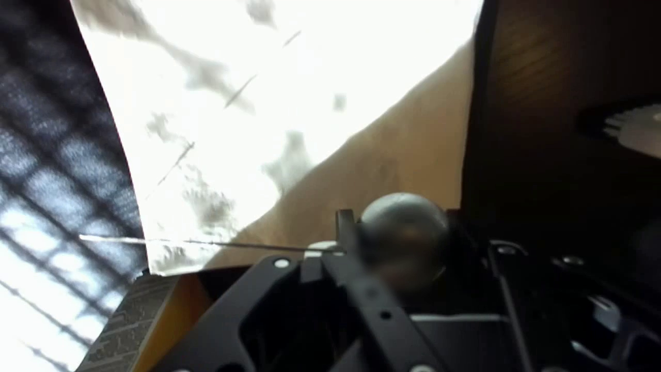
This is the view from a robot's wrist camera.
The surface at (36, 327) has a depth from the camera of 333 millimetres.
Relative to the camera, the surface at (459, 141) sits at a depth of 188 millimetres.
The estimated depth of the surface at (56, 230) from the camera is 297 millimetres.
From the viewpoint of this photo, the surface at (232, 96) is 173 millimetres away.
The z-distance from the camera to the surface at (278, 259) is 119 millimetres.
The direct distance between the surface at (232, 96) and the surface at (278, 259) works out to 89 millimetres.
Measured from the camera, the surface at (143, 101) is 170 millimetres away.
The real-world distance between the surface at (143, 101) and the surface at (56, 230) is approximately 196 millimetres.
